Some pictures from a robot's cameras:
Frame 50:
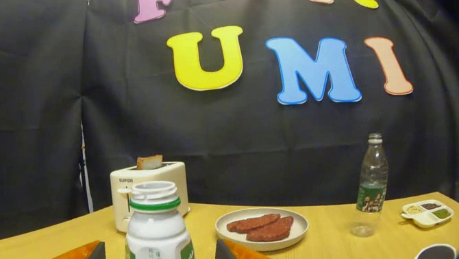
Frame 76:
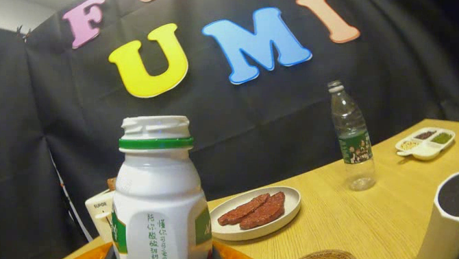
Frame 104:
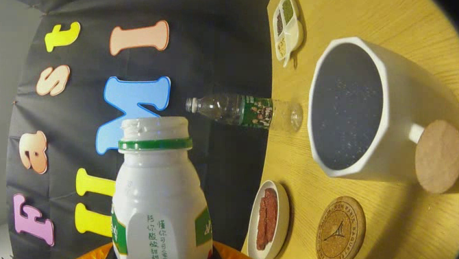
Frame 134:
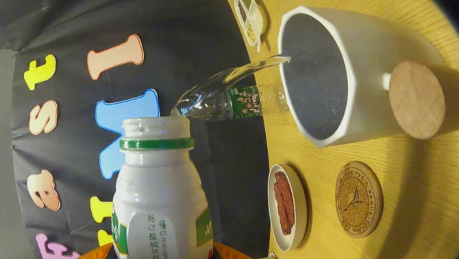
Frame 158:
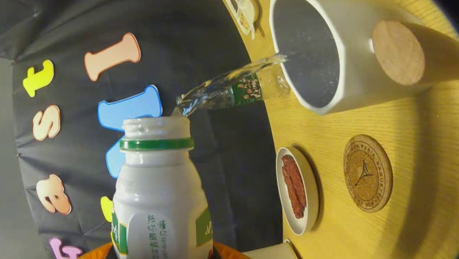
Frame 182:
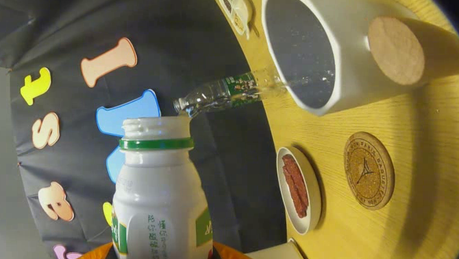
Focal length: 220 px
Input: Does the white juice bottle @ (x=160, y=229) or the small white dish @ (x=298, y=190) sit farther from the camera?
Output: the small white dish
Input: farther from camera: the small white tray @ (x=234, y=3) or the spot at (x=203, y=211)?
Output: the small white tray @ (x=234, y=3)
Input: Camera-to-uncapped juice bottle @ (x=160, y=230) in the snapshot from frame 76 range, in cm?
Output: 8.7 centimetres
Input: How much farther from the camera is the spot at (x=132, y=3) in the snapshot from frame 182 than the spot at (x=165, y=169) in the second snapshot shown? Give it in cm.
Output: 68.1 centimetres
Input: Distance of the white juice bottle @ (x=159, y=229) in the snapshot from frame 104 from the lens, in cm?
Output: 8.6 centimetres
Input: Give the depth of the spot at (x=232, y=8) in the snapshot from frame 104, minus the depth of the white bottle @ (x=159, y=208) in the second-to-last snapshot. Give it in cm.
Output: 72.7 centimetres
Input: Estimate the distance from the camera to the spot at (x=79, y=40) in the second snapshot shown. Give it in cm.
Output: 82.7 centimetres
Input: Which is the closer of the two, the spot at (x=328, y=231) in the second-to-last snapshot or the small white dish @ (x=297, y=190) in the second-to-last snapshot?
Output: the spot at (x=328, y=231) in the second-to-last snapshot
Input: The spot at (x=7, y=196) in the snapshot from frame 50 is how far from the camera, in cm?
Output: 44.7 centimetres
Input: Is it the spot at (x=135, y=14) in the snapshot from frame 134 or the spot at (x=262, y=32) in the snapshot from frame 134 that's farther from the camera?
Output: the spot at (x=135, y=14) in the snapshot from frame 134
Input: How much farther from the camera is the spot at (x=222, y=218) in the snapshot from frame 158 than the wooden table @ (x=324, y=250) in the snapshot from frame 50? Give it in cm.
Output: 45.2 centimetres
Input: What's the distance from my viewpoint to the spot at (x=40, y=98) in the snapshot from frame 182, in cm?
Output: 84.7 centimetres
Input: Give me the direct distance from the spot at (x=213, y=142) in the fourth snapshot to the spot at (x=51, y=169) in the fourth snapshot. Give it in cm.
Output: 78.7 centimetres
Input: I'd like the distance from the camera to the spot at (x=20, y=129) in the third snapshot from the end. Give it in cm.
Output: 82.2 centimetres
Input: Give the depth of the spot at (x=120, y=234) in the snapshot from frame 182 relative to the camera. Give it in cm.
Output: 8.5 centimetres
